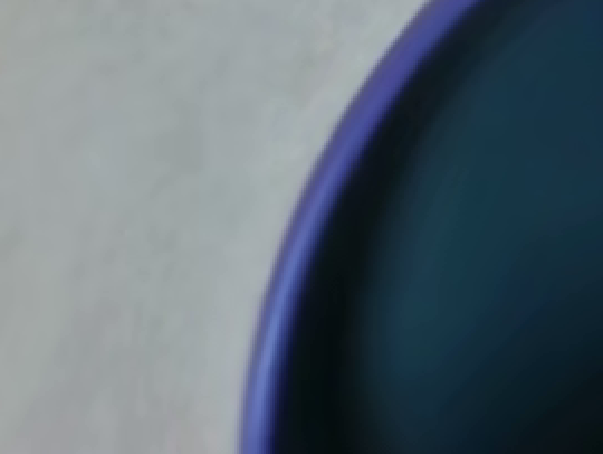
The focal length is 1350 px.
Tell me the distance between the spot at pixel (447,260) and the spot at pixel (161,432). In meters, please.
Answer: The distance is about 0.047 m.
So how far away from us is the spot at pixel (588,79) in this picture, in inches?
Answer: 7.1 in, roughly.
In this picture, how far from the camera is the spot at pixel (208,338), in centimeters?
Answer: It's 19.0 cm away.
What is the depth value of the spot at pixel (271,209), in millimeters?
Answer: About 188 mm from the camera.
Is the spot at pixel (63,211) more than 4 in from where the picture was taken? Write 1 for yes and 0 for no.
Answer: 1
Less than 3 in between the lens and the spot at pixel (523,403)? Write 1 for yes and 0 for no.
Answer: 0
